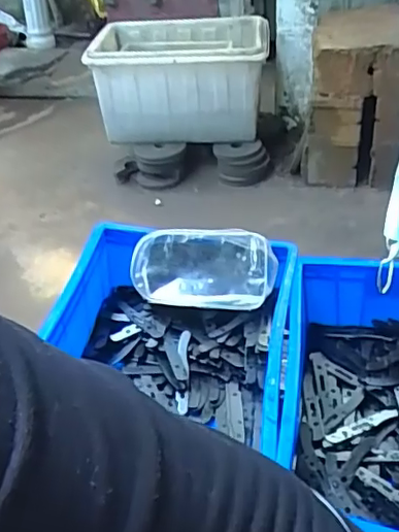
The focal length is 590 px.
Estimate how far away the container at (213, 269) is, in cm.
86.1
